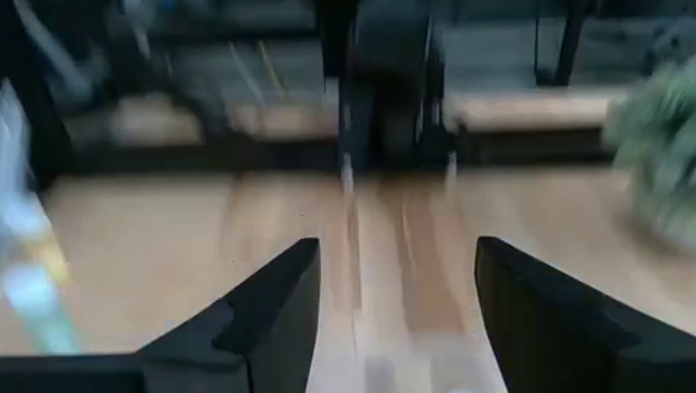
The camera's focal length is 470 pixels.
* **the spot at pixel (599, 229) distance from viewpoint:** 41.4cm
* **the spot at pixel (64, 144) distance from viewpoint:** 48.3cm
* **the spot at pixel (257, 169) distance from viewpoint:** 49.5cm
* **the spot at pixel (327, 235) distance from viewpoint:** 42.3cm
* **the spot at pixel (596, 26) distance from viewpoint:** 314.1cm
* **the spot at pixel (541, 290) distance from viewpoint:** 7.6cm
